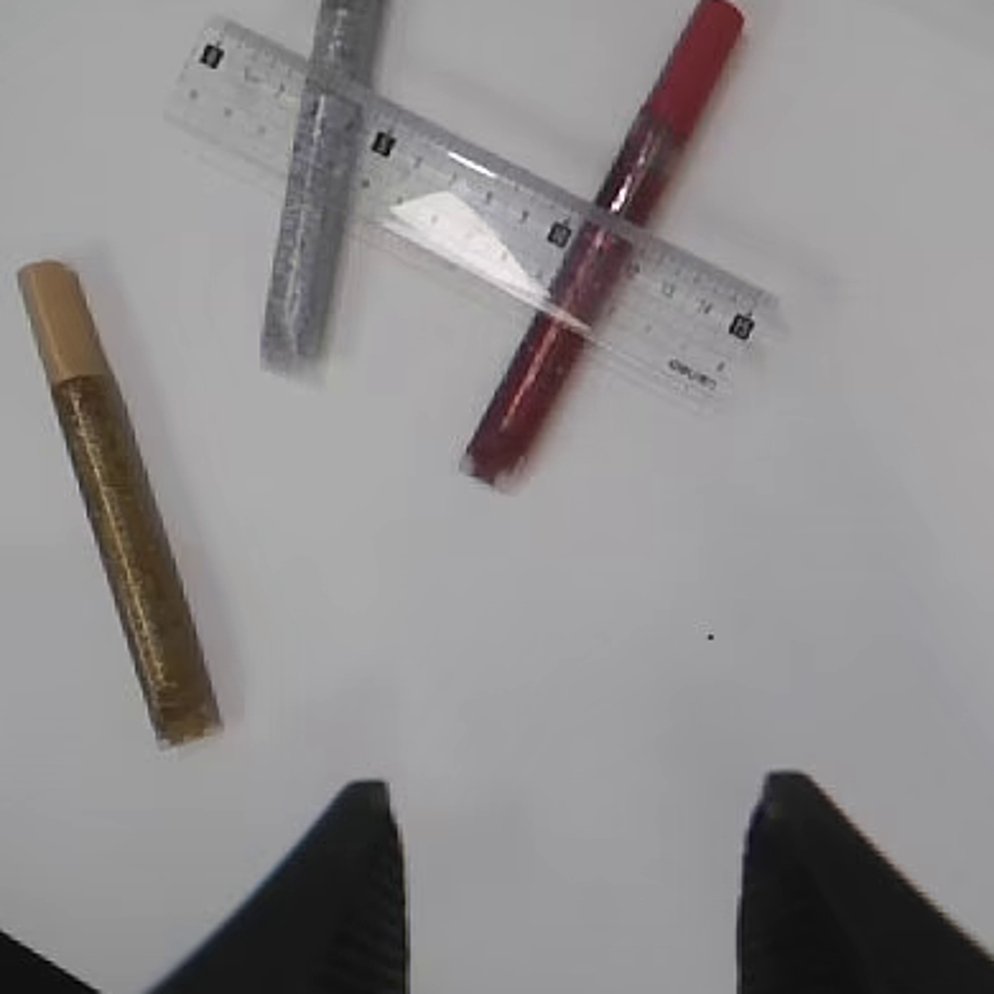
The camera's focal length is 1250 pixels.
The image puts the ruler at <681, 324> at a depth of 301 mm.
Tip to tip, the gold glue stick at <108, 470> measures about 129 mm.
